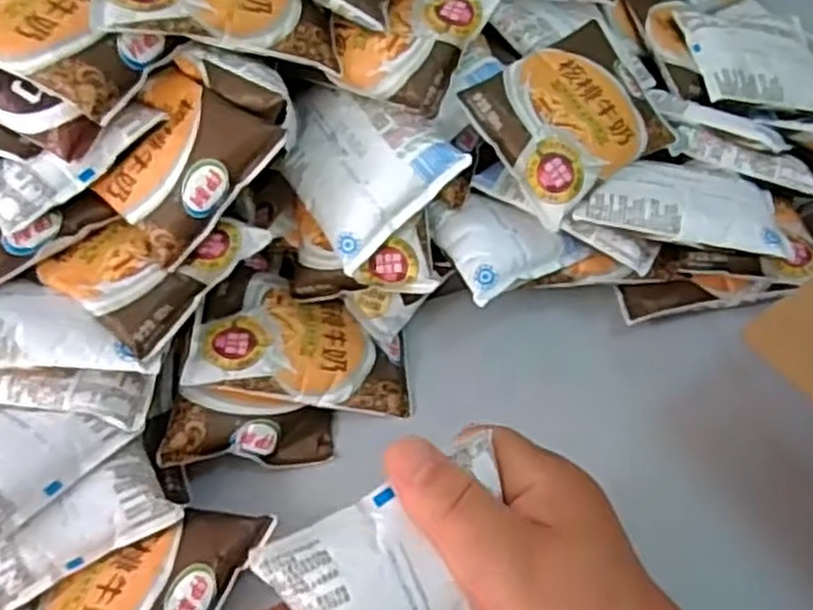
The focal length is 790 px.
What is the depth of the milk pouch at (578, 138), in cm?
49.0
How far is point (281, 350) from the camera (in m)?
0.458
